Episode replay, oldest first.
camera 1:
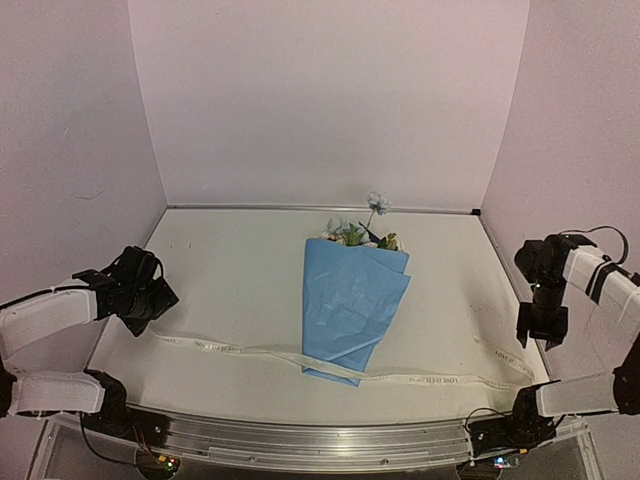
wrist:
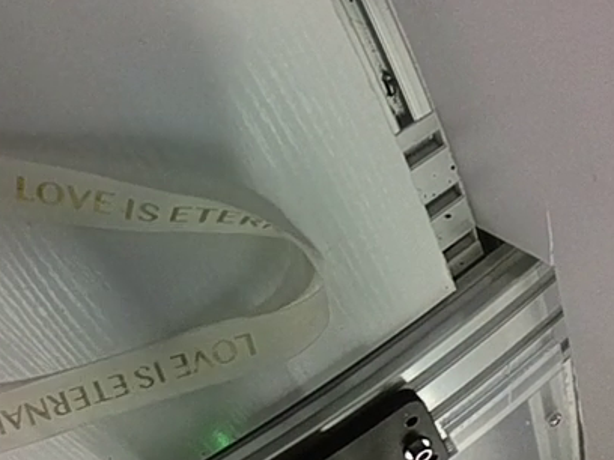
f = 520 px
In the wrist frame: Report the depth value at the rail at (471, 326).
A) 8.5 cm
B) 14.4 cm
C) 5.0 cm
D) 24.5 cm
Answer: D
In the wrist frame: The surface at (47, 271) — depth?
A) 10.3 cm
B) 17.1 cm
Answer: B
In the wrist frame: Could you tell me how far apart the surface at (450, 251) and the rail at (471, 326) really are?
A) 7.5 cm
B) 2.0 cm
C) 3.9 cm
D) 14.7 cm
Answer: C
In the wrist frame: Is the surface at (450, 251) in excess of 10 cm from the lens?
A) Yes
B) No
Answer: A
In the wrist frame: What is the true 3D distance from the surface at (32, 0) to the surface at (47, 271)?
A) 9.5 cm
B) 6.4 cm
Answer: A
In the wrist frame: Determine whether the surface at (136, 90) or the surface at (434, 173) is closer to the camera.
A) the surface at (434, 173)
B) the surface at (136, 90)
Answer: B
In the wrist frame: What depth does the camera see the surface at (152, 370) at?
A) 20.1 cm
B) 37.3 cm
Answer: A
